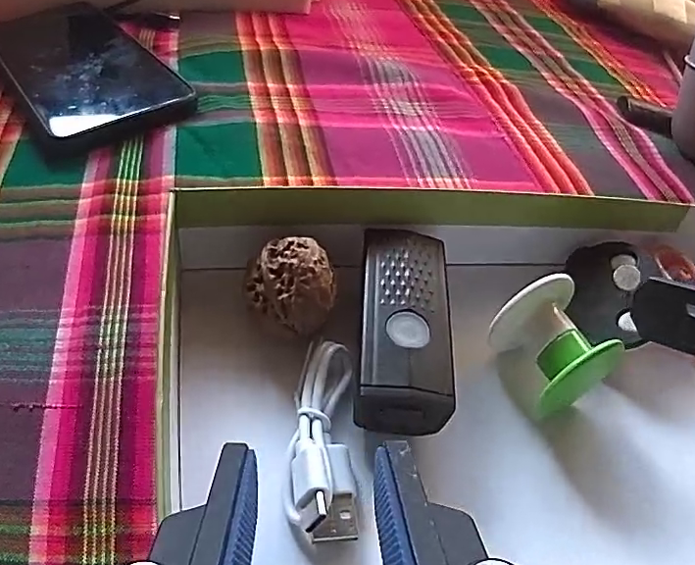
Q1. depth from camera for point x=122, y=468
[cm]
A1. 15.1

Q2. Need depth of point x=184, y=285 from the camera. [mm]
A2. 196

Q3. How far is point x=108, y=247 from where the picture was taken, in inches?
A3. 8.1

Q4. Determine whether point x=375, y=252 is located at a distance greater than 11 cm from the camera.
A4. yep

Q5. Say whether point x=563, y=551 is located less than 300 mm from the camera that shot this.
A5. yep

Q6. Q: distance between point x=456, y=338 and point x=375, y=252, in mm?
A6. 40

